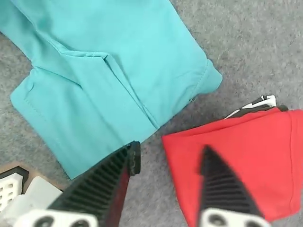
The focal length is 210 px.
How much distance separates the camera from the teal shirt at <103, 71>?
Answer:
0.252 m.
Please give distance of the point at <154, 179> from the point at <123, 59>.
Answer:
0.163 m.
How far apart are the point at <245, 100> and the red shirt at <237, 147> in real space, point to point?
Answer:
0.086 m.
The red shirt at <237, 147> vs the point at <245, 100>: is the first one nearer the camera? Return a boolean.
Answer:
True
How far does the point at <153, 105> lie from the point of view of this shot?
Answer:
0.269 m.
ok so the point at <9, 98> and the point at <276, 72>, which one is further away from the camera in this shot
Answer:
The point at <276, 72>.
